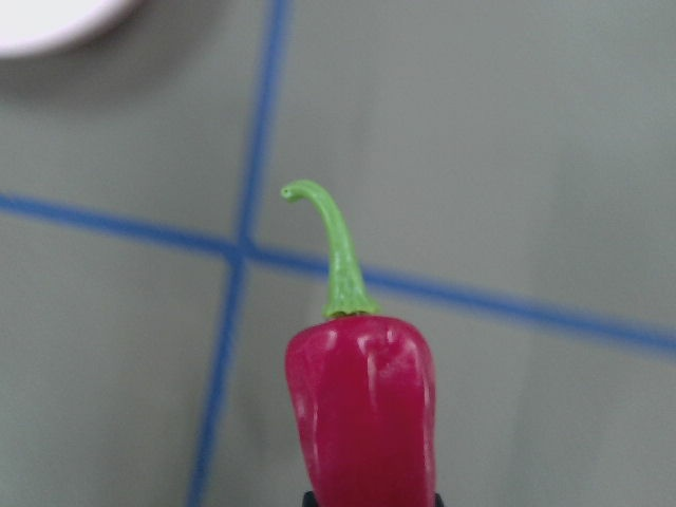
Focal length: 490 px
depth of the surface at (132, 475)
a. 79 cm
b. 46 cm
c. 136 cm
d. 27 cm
d.
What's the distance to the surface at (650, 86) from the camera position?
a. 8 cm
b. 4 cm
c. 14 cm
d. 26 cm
d.
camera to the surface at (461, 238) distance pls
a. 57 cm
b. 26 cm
b.
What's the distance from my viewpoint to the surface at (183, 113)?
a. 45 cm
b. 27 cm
b.
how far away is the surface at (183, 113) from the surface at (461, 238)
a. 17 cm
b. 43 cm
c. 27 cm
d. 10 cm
a.
